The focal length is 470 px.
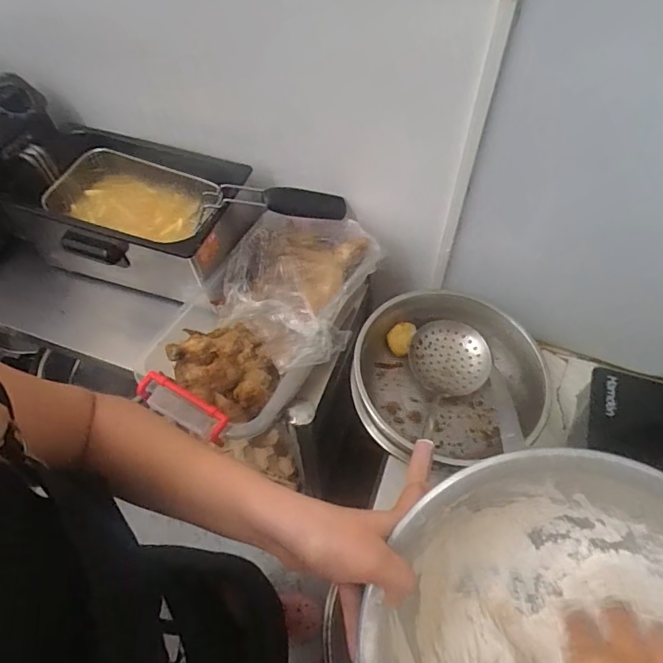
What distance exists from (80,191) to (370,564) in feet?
2.213

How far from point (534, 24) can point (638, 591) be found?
48.9 cm

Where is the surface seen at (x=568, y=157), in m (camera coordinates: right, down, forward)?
(0.303, -0.222, 0.606)

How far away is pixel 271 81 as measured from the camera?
47.8 cm

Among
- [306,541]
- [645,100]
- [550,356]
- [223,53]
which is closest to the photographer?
[306,541]

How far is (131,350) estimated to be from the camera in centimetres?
73.4

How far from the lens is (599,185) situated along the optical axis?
2.068 feet

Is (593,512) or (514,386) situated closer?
(593,512)

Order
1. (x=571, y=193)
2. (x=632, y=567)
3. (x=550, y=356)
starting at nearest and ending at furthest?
1. (x=632, y=567)
2. (x=571, y=193)
3. (x=550, y=356)

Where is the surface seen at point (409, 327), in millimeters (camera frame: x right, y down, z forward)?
(115, -5, 695)

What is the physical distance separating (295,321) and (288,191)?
0.610 ft

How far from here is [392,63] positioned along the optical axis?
0.521 m

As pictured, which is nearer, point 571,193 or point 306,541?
point 306,541

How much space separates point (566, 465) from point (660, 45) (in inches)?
18.16

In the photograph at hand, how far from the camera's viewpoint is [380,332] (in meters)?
0.689

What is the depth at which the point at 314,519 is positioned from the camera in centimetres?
29.7

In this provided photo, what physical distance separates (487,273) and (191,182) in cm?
48.7

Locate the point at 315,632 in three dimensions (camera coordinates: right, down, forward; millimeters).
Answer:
(-38, 707, 1115)

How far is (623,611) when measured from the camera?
310 mm

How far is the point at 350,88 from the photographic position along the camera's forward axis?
0.508 metres

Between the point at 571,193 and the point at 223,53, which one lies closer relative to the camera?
the point at 223,53

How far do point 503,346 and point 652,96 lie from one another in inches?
13.34

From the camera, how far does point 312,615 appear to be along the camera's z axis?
1.124 m
